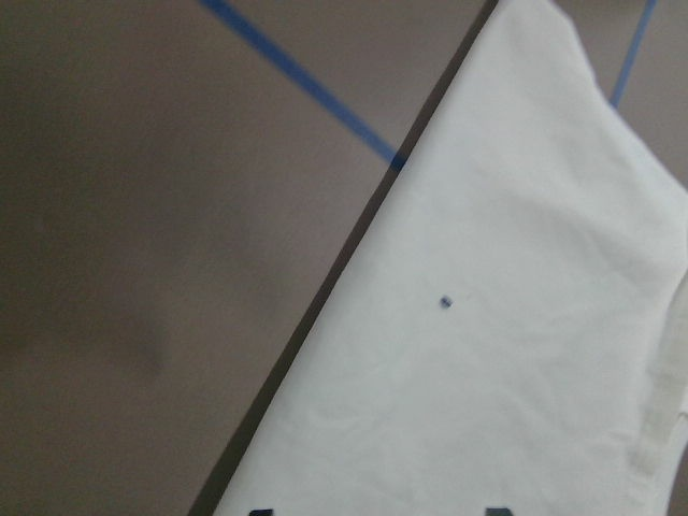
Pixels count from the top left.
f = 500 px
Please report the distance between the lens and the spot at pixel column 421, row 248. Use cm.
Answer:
about 29.3 cm
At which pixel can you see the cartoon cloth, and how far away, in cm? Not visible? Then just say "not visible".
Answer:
not visible
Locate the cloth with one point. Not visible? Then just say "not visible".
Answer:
column 516, row 324
